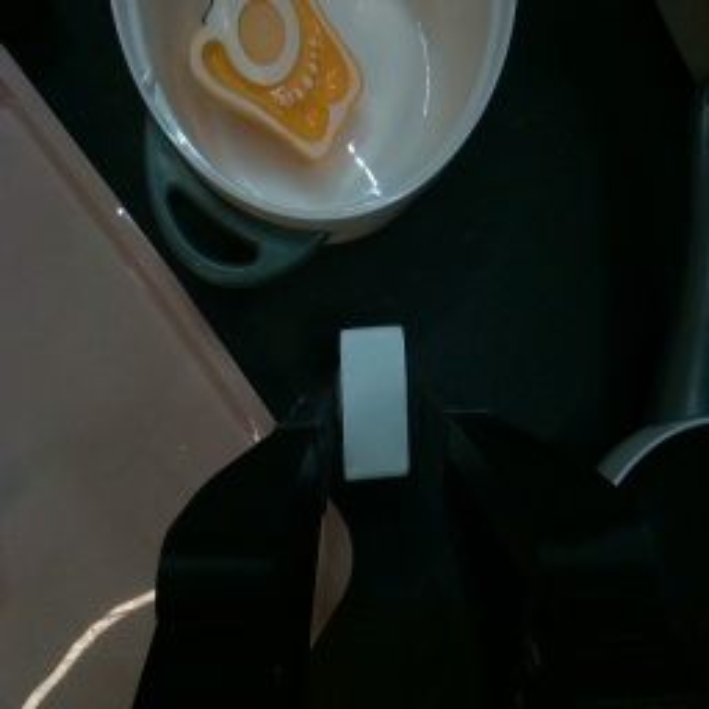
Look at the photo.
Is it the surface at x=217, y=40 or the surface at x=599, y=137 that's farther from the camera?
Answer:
It would be the surface at x=599, y=137.
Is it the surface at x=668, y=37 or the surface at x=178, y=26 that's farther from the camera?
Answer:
It would be the surface at x=668, y=37.
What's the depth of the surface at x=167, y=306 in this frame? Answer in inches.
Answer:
It's about 6.7 inches away.
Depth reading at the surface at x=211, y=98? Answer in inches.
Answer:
I'd say 6.0 inches.
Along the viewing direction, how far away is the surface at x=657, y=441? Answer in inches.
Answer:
Maybe 6.0 inches.
